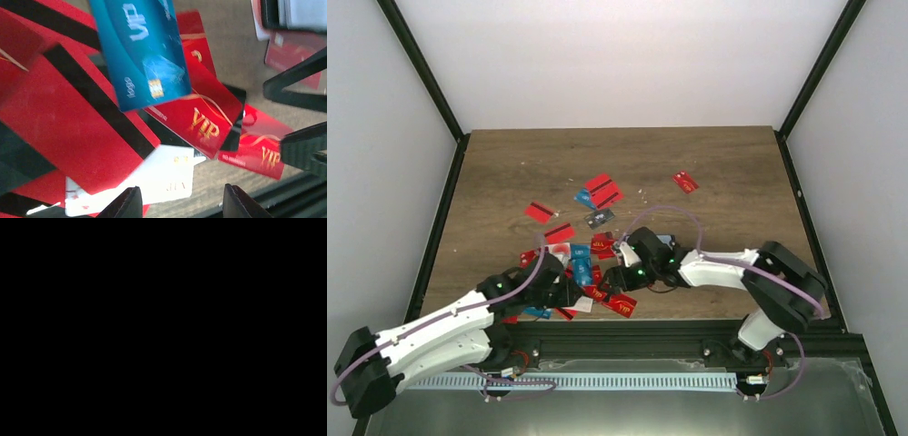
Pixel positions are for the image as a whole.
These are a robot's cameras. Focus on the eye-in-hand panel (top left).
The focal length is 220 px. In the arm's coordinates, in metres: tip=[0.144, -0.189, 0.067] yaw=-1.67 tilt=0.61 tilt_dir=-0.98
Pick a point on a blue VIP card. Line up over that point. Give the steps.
Blue VIP card: pixel (140, 43)
Where the gripper would land: (140, 166)
Offset right in the image: about 0.001 m
Offset up in the image: about 0.080 m
Image right, in the arm's axes = (cos(yaw), sin(yaw)) = (cos(-1.67), sin(-1.67)) = (-0.099, -0.995)
Image up, in the arm's axes = (-sin(yaw), cos(yaw)) = (0.995, -0.099)
Move = offset right * image right + offset up * image up = 0.001 * (-0.099, -0.995) + 0.080 * (0.995, -0.099) = (0.080, -0.009) m
Target = tip + move = (0.144, -0.189) + (0.080, -0.009) = (0.224, -0.198) m
Distance to move = sqrt(0.080^2 + (-0.009)^2) = 0.081 m
Lined up before moving (within 0.02 m)? 0.081 >= 0.02, so no
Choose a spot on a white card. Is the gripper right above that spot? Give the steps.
White card: pixel (163, 185)
Where the gripper would land: (140, 166)
Offset right in the image: about 0.017 m
Offset up in the image: about -0.015 m
Image right, in the arm's axes = (cos(yaw), sin(yaw)) = (cos(-1.67), sin(-1.67)) = (-0.099, -0.995)
Image up, in the arm's axes = (-sin(yaw), cos(yaw)) = (0.995, -0.099)
Move = offset right * image right + offset up * image up = 0.017 * (-0.099, -0.995) + (-0.015) * (0.995, -0.099) = (-0.017, -0.015) m
Target = tip + move = (0.144, -0.189) + (-0.017, -0.015) = (0.127, -0.204) m
Distance to move = sqrt((-0.017)^2 + (-0.015)^2) = 0.023 m
Lined up (within 0.02 m)? 0.023 >= 0.02, so no
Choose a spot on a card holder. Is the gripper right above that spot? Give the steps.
Card holder: pixel (309, 6)
Where the gripper would land: (140, 166)
Offset right in the image: about 0.161 m
Offset up in the image: about 0.131 m
Image right, in the arm's axes = (cos(yaw), sin(yaw)) = (cos(-1.67), sin(-1.67)) = (-0.099, -0.995)
Image up, in the arm's axes = (-sin(yaw), cos(yaw)) = (0.995, -0.099)
Move = offset right * image right + offset up * image up = 0.161 * (-0.099, -0.995) + 0.131 * (0.995, -0.099) = (0.114, -0.173) m
Target = tip + move = (0.144, -0.189) + (0.114, -0.173) = (0.258, -0.362) m
Distance to move = sqrt(0.114^2 + (-0.173)^2) = 0.207 m
Lined up (within 0.02 m)? 0.207 >= 0.02, so no
